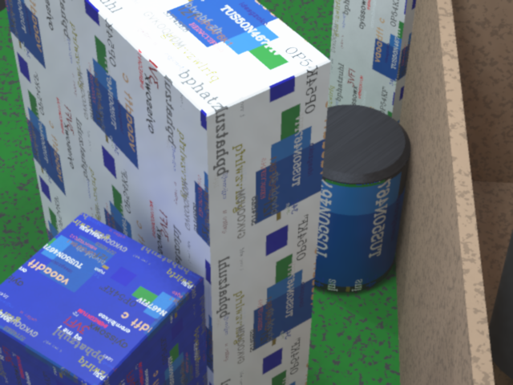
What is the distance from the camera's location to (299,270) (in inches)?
20.55

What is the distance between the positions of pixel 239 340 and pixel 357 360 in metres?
0.179

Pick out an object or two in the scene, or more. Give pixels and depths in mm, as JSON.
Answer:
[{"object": "can", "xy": [360, 197], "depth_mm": 659}]

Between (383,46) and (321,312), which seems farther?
(383,46)

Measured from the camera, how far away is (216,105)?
41.8cm

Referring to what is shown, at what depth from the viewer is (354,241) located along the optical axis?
27.05 inches

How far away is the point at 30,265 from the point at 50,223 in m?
0.185

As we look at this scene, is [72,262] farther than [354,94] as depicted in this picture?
No

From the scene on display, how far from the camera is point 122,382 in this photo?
1.504ft

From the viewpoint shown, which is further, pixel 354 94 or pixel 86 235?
pixel 354 94

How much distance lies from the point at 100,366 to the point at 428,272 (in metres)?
0.196

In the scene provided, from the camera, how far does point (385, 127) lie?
681 millimetres

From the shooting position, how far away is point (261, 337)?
1.765ft

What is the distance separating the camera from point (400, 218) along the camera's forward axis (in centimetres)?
71.0

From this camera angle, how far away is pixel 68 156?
22.93 inches

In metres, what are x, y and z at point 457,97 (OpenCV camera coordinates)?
(0.100, -0.047, 0.531)

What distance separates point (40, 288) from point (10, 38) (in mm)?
496

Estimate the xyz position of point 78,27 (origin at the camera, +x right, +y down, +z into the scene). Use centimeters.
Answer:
(-8.1, -7.5, 48.9)
